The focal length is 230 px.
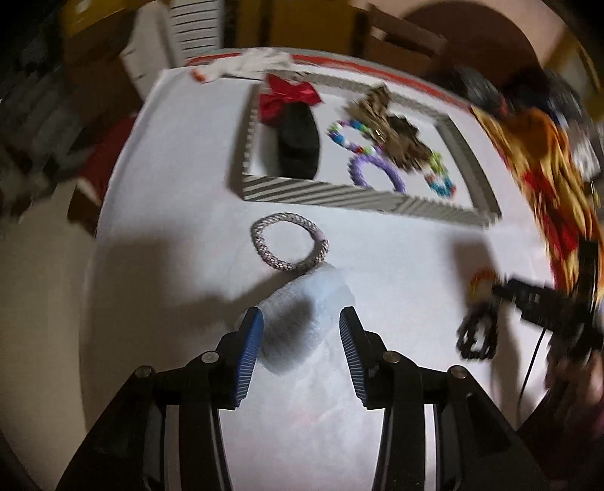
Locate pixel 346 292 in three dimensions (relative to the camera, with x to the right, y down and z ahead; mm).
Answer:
(32, 28, 166)

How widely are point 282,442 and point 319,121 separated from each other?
1.148ft

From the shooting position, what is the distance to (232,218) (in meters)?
0.199

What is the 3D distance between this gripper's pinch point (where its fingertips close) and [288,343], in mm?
25

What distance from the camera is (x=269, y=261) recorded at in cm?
18.7

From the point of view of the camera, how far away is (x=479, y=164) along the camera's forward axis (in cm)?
26.3

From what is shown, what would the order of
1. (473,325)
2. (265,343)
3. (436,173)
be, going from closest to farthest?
1. (265,343)
2. (473,325)
3. (436,173)

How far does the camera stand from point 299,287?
15.3 centimetres

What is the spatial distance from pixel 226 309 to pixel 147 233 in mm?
105

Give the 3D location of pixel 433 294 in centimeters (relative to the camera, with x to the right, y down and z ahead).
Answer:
(13.3, 4.1, 20.6)

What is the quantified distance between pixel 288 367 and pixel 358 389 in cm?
7.3

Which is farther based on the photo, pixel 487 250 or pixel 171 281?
pixel 487 250

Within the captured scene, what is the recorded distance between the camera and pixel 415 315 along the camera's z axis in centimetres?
19.4

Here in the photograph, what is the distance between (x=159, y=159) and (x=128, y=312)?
0.169 meters

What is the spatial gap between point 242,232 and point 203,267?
1.75 inches

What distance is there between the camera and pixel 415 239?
226 mm

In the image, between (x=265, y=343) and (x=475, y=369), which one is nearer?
(x=265, y=343)

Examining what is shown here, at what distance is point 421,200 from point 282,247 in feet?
0.465

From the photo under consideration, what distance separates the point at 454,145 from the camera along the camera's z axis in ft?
1.009

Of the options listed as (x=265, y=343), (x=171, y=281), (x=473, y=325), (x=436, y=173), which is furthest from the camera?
(x=436, y=173)

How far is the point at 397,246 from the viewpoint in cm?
21.8

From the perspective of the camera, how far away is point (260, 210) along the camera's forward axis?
0.206 meters

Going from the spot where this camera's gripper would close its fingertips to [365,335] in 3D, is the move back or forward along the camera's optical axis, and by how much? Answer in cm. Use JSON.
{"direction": "back", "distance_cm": 3.8}

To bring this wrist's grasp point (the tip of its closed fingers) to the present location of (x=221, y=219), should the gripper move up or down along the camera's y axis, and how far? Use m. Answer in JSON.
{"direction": "up", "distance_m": 0.065}

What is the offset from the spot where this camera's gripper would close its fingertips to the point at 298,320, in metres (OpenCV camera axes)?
(-0.003, 0.008, 0.014)

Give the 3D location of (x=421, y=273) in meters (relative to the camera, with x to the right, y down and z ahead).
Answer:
(0.120, 0.020, 0.212)

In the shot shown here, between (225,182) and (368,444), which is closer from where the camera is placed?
(368,444)
